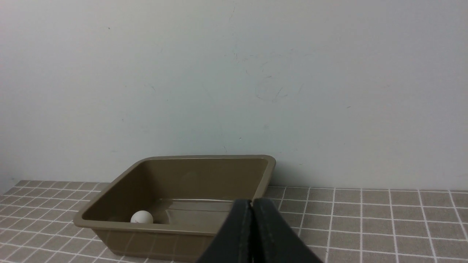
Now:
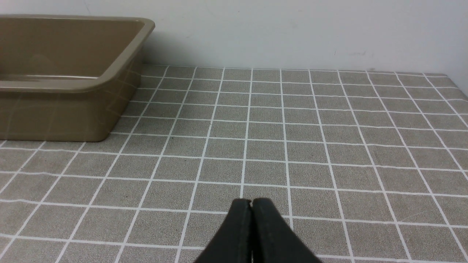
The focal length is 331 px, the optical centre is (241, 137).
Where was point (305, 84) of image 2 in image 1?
[415, 207]
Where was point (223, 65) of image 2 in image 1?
[333, 185]
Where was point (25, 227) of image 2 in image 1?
out of view
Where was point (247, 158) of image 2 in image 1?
out of view
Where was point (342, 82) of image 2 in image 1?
[455, 205]
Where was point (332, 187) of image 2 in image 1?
out of view
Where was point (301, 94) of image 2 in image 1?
[412, 219]
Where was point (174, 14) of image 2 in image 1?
[291, 149]
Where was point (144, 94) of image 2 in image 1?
hidden
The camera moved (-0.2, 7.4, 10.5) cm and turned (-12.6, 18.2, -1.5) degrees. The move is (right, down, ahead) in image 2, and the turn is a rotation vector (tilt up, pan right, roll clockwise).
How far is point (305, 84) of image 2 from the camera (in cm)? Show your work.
Match in image 1: (415, 207)
Lens distortion: small
Without the rotation = (415, 207) rotated by (12.6, -18.2, 1.5) degrees = (293, 132)
Parallax in y = 132 - 84 = 48 px
Pixels from centre = 132 - 137 = -5 px
Depth = (focal length * move down - pixels from centre * move ahead) / parallax = (331 * 7.4 - (-5) * 10.5) / 48 = (2449.4 - (-52.5)) / 48 = 2501.9 / 48 = 52.1 cm
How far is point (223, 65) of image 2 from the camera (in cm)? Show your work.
Match in image 1: (333, 185)
Lens distortion: small
Without the rotation = (333, 185) rotated by (12.6, -18.2, 1.5) degrees = (225, 112)
Parallax in y = 112 - 65 = 47 px
Pixels from centre = 112 - 137 = -25 px
Depth = (focal length * move down - pixels from centre * move ahead) / parallax = (331 * 7.4 - (-25) * 10.5) / 47 = (2449.4 - (-262.5)) / 47 = 2711.9 / 47 = 57.7 cm
